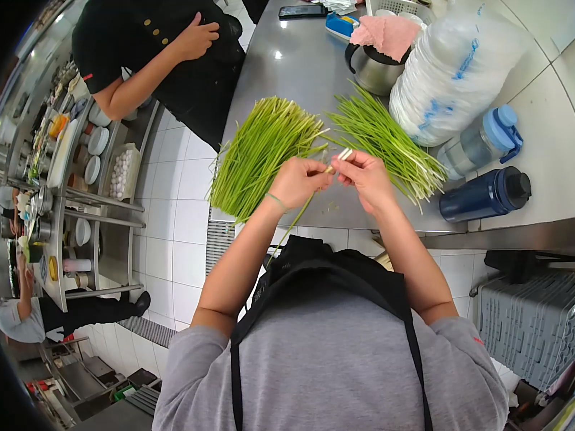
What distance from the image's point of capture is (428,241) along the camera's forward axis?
61.9cm

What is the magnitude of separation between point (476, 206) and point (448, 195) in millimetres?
103

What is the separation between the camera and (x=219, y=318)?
0.952 ft

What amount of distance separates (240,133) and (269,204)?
242 mm

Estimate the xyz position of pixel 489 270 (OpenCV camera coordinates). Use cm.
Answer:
(146.7, 42.2, 107.8)

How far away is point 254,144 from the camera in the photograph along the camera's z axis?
447mm

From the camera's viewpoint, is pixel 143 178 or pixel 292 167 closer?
pixel 292 167

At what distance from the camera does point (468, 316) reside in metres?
1.064

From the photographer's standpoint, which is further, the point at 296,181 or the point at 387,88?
the point at 387,88

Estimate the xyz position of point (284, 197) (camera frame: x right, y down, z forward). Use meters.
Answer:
(-0.005, -0.025, 0.314)

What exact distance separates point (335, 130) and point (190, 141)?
142.6 centimetres

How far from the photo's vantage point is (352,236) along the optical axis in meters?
1.280

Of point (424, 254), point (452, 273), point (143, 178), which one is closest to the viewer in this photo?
point (424, 254)

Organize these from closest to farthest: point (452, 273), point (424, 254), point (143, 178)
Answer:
1. point (424, 254)
2. point (452, 273)
3. point (143, 178)

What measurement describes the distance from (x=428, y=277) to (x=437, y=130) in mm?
259

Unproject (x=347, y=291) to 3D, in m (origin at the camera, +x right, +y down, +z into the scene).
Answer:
(0.080, 0.106, 0.285)

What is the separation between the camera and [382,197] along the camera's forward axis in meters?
0.306

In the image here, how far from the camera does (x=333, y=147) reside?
1.496ft

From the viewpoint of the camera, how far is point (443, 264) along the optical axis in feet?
3.889

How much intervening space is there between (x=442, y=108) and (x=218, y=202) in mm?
466

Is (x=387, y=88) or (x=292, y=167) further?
(x=387, y=88)

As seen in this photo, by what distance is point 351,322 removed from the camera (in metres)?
0.214

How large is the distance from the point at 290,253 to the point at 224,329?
23.4 cm
